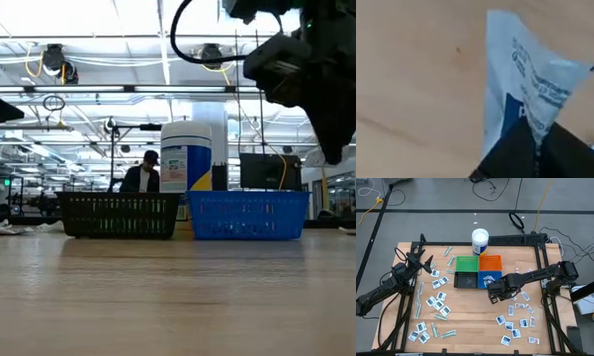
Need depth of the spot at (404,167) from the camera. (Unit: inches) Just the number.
8.7
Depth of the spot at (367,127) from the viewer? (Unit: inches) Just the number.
8.4
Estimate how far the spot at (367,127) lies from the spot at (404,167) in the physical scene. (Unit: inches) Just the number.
1.2
